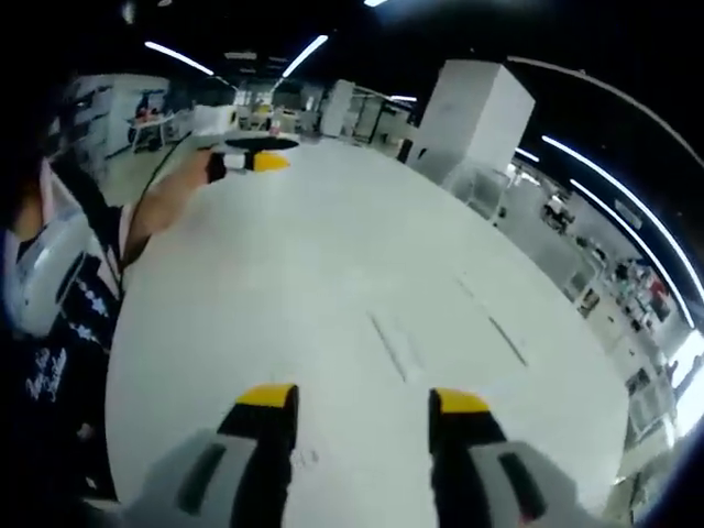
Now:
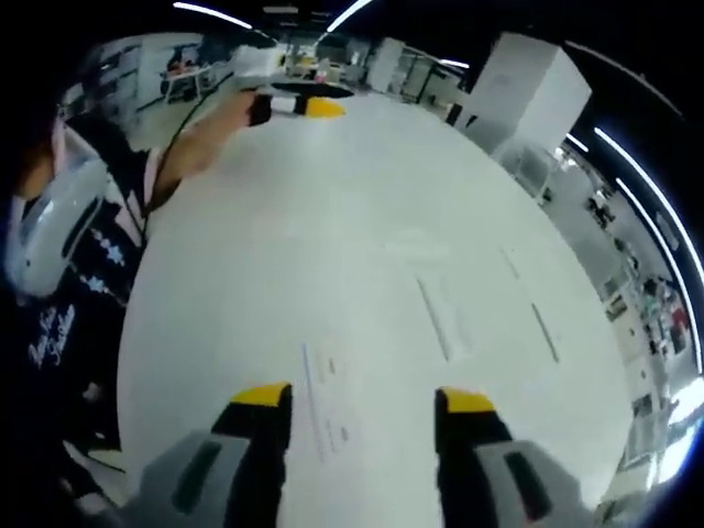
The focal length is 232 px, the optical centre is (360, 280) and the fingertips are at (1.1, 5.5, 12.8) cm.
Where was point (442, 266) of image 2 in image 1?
[394, 299]
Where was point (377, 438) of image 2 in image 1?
[348, 457]
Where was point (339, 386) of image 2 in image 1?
[305, 413]
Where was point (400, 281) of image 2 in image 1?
[354, 317]
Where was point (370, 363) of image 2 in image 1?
[331, 391]
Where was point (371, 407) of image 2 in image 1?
[337, 430]
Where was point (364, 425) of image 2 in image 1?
[332, 447]
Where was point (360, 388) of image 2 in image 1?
[324, 414]
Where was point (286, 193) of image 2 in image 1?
[243, 245]
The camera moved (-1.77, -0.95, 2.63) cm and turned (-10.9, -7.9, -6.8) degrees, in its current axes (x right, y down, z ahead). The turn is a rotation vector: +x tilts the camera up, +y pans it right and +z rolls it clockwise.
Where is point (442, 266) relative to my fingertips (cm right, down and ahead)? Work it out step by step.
Same point in image 1: (394, 299)
Lens distortion: too large to triangulate
Depth ~ 29.5 cm
Right of the camera ~ 11.0 cm
Down from the camera ~ -1.8 cm
From the fingertips = (right, down, depth) - fingertips = (11.0, -1.8, 29.5) - (1.1, 5.5, 12.8) = (9.9, -7.3, 16.7) cm
Between the fingers? no
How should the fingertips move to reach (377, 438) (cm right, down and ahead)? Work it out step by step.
Same point in image 1: (348, 457)
Lens distortion: too large to triangulate
Depth ~ 15.7 cm
Right of the camera ~ 1.4 cm
Down from the camera ~ 12.9 cm
From the fingertips = (right, down, depth) - fingertips = (1.4, 12.9, 15.7) - (1.1, 5.5, 12.8) = (0.3, 7.4, 2.9) cm
Between the fingers? no
